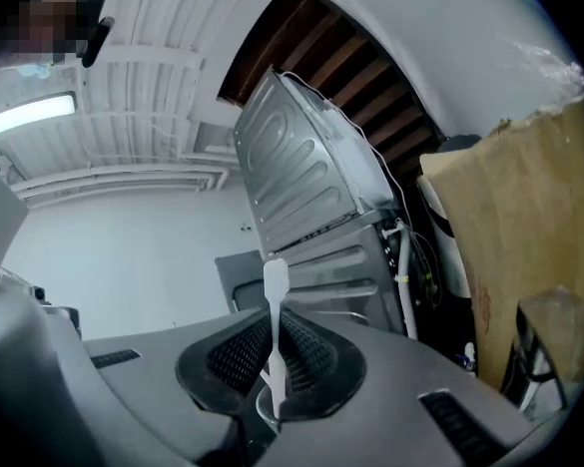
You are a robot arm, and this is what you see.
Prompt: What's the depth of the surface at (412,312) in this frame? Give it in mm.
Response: About 299mm from the camera.

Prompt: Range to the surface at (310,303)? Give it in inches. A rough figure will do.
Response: About 21in.

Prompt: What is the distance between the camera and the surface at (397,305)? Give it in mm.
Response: Roughly 319mm.

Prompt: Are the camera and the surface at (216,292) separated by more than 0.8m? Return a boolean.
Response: true

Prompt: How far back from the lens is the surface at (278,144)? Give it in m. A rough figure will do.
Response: Roughly 0.55m.

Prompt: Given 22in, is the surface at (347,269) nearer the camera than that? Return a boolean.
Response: true

